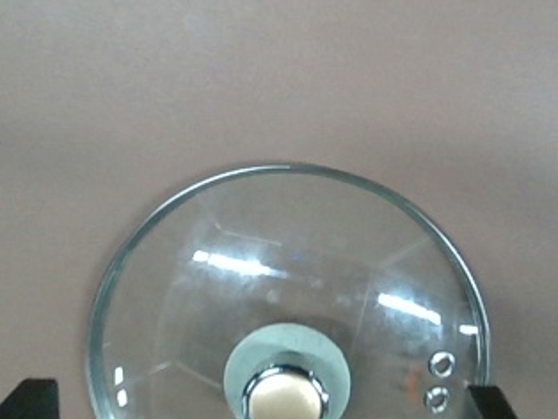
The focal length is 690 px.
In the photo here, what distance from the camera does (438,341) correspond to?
41.4cm

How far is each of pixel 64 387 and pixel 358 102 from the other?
0.248 metres

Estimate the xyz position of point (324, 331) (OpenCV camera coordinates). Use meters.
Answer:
(0.027, 0.072, 0.417)

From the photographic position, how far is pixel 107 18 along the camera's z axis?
0.388 m

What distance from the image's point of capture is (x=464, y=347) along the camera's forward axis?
1.358ft

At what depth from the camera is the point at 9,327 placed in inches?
16.82

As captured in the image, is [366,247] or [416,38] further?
[366,247]

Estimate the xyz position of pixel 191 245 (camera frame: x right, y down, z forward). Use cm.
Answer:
(-5.1, 2.1, 41.0)

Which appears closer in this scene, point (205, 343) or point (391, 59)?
point (391, 59)

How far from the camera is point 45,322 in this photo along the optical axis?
1.395 feet

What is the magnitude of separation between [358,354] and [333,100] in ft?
0.501

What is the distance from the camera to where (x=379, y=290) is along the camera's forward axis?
1.346 feet

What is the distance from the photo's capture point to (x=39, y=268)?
0.419 meters

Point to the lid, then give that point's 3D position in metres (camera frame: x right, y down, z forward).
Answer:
(267, 263), at (-0.006, 0.031, 0.410)

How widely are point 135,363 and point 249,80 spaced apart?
183 millimetres

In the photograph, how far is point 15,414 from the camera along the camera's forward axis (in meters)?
0.135

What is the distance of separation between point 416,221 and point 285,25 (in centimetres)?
13.6
